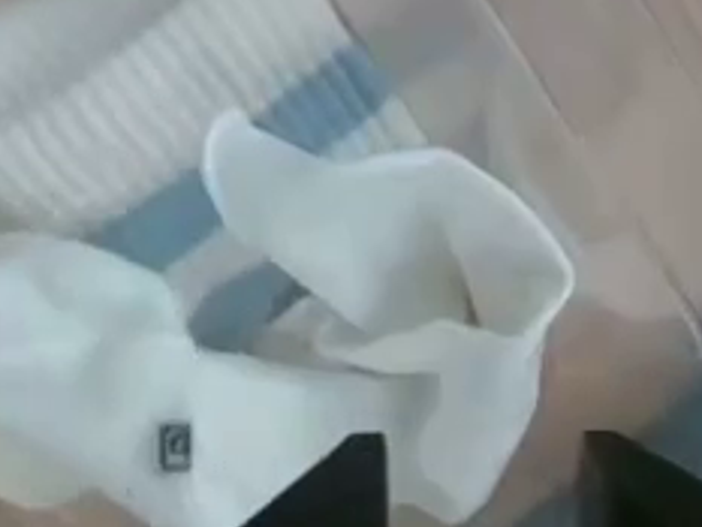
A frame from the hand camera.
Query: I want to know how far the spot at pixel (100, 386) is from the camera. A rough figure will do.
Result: Close to 194 mm.
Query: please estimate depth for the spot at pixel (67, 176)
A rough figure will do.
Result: Somewhere near 209 mm.
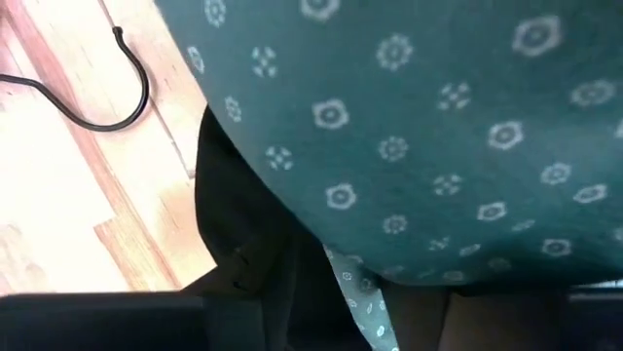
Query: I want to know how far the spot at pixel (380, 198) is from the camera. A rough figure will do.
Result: Close to 60 mm.
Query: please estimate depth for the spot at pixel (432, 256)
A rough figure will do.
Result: Somewhere near 64 mm.
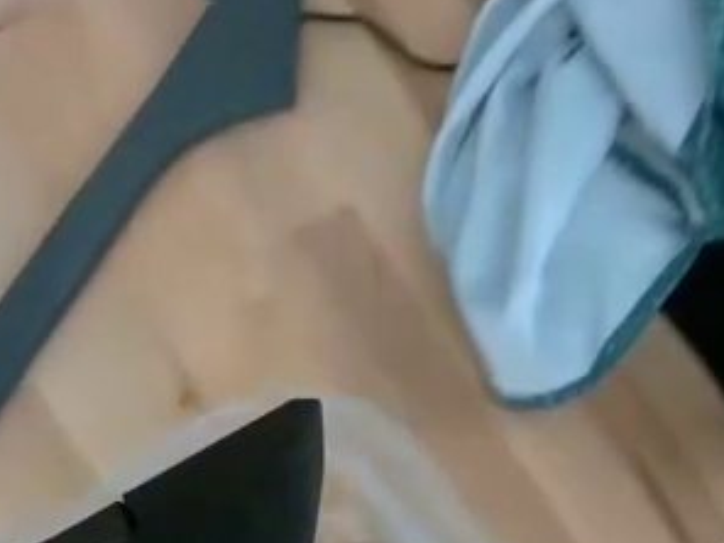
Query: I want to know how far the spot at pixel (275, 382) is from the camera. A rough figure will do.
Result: Close to 311 mm.
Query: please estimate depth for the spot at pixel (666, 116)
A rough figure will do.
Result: Somewhere near 242 mm.
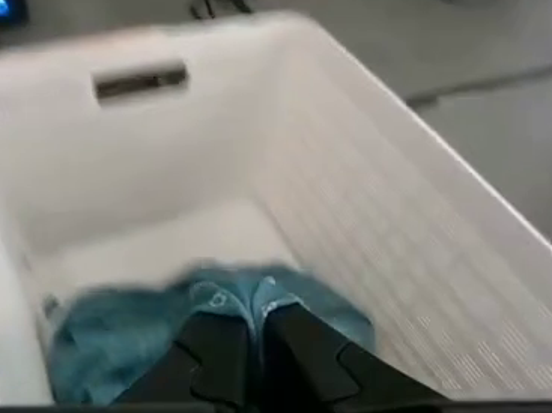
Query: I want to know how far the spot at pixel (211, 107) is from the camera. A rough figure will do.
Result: Close to 443 mm.
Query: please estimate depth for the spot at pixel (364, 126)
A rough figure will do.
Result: Somewhere near 400 mm.
